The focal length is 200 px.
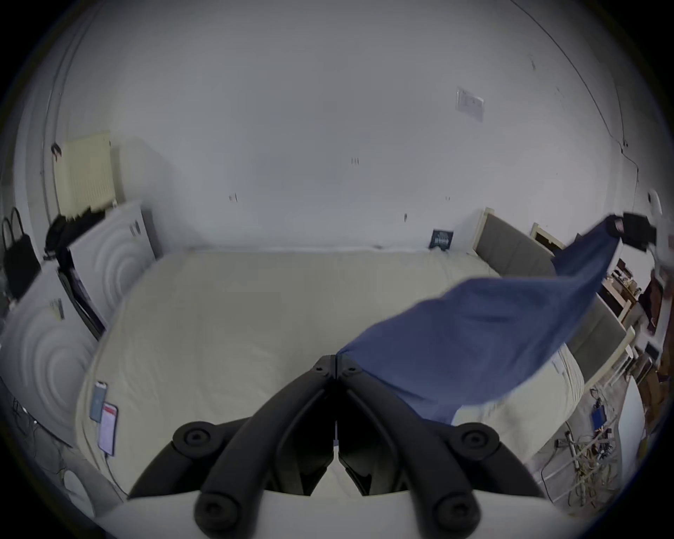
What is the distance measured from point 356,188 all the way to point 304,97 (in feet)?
1.811

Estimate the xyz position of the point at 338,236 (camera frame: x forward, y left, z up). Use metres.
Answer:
(1.137, -0.010, 0.194)

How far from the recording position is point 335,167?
92.6 cm

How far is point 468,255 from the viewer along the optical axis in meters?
1.136

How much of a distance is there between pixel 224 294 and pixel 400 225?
39.31 inches

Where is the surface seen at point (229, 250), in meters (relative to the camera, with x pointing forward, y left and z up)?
(0.987, 0.589, 0.109)

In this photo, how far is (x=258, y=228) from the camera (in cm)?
105.3

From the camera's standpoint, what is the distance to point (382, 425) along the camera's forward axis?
0.052 m

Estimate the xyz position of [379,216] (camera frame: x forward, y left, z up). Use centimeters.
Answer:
(110.1, -24.3, 30.8)

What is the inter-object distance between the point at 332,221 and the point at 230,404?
96.1 cm

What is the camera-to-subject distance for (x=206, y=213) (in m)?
0.956

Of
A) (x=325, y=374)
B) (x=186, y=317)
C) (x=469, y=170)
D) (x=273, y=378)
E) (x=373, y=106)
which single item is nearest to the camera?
(x=325, y=374)

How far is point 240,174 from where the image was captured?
2.882ft

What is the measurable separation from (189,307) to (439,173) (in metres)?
1.392

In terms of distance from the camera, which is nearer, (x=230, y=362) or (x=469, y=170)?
(x=230, y=362)

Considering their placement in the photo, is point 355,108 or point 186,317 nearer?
point 186,317

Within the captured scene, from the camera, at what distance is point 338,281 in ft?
2.702

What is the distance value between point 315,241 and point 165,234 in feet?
3.299

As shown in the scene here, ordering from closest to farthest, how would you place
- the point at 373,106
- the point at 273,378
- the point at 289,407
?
the point at 289,407 < the point at 273,378 < the point at 373,106

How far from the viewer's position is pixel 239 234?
1.056 m

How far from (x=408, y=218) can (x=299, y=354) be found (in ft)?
3.194

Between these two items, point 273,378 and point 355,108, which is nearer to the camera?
point 273,378

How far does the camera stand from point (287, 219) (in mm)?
1048
